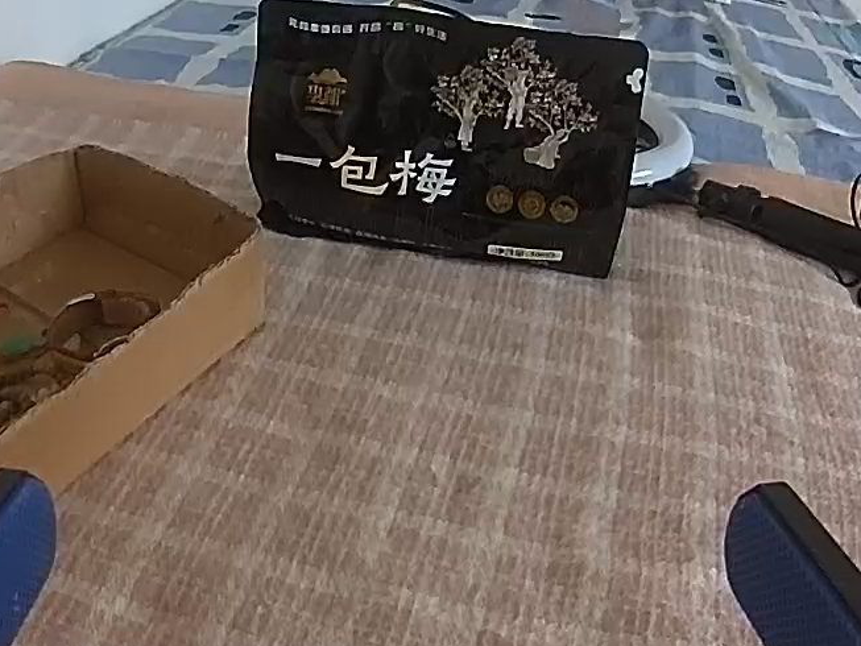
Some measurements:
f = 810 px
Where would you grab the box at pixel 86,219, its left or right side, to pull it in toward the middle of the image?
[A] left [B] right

[B] right

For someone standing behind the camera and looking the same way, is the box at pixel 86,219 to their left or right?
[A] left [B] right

[A] left

